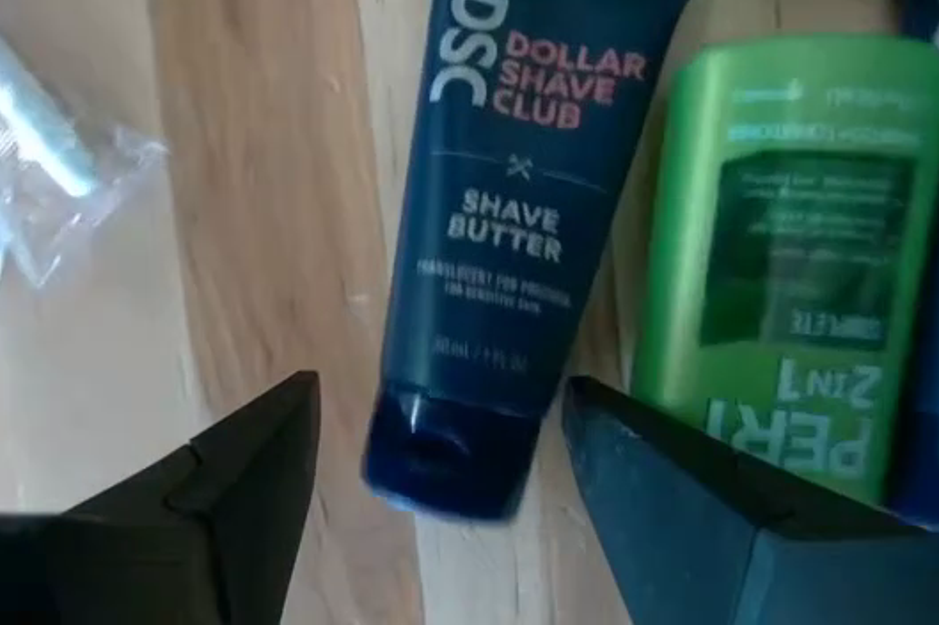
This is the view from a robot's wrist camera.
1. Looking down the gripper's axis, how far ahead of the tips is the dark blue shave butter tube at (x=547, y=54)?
Roughly 0.8 centimetres.
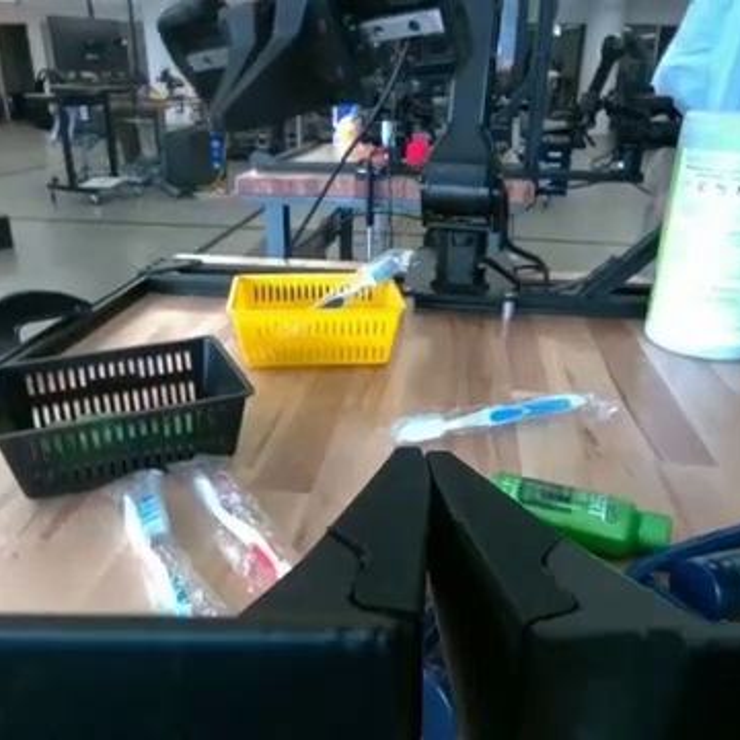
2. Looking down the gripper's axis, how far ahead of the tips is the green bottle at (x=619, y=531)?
Roughly 20.5 centimetres.
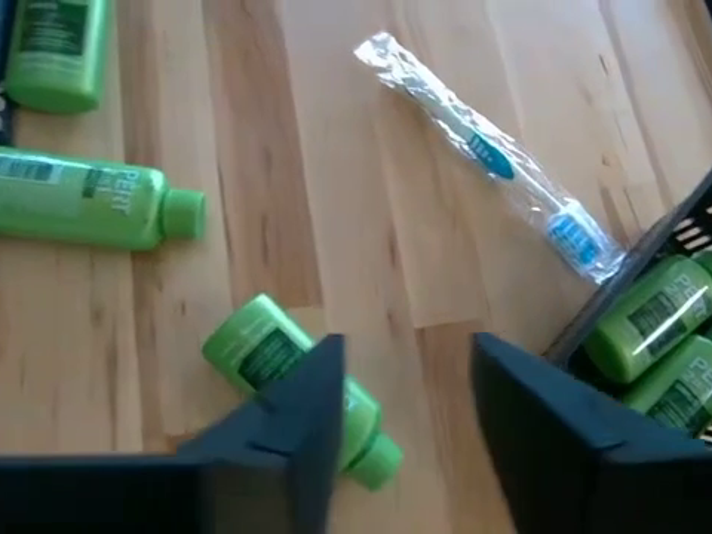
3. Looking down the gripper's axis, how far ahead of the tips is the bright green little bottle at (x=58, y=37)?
Roughly 14.7 centimetres.
